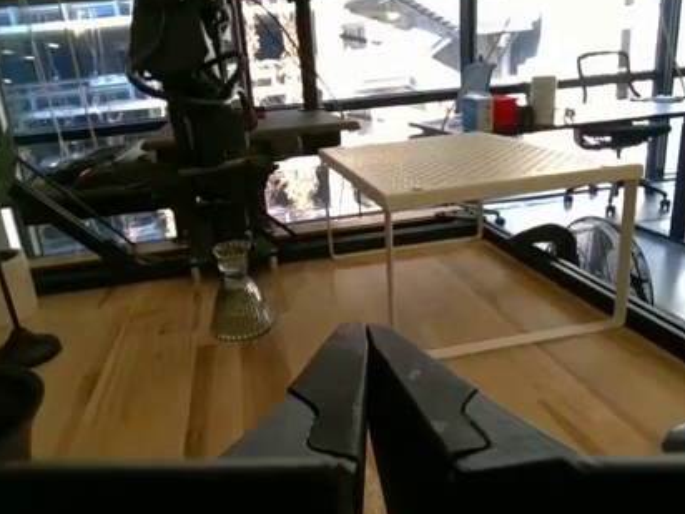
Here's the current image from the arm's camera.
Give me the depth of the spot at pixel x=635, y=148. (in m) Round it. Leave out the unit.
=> 3.5
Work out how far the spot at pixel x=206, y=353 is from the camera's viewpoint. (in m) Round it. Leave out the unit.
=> 0.5
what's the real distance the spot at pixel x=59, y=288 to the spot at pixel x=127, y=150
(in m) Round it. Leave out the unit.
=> 0.7
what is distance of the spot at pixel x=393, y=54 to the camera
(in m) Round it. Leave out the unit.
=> 3.5
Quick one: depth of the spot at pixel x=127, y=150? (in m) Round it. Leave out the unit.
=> 1.3
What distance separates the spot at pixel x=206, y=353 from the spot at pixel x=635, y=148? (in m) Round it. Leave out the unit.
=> 3.7
